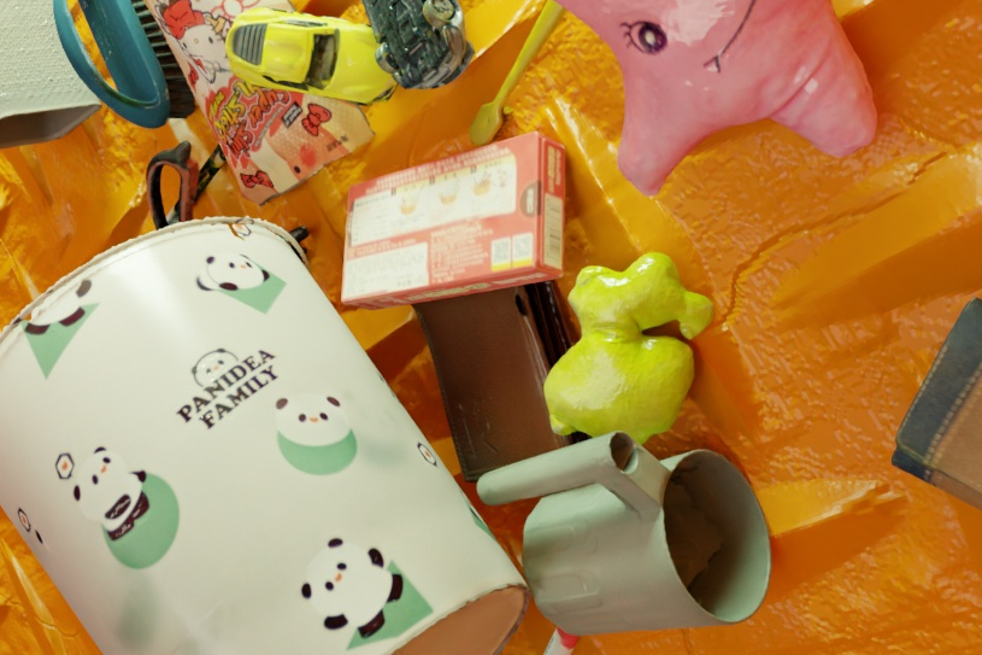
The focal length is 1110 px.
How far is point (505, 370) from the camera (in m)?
0.621
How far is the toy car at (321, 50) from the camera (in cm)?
64.7
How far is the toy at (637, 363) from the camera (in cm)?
56.8
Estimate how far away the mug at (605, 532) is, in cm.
56.9
